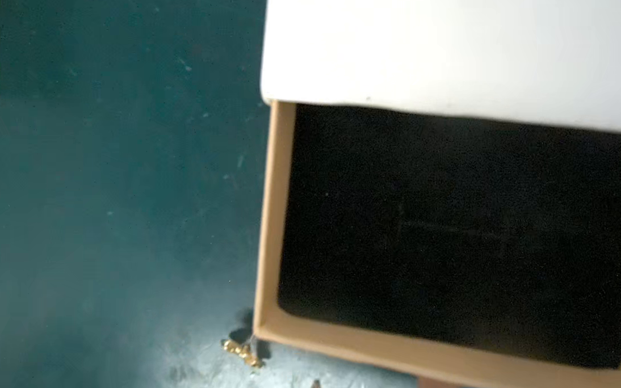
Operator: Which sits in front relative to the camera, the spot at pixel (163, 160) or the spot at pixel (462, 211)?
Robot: The spot at pixel (462, 211)
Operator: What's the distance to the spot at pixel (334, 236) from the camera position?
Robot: 10.5 centimeters
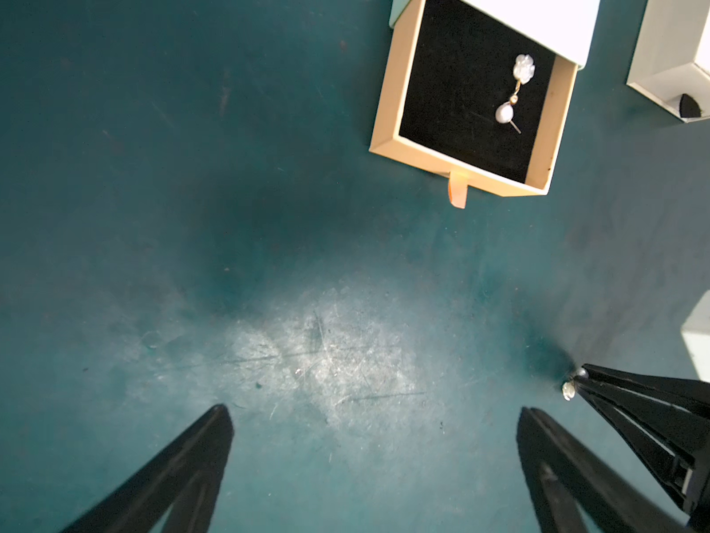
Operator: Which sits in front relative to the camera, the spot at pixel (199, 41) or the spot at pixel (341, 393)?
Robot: The spot at pixel (199, 41)
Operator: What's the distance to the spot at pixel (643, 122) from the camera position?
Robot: 19.5 centimeters
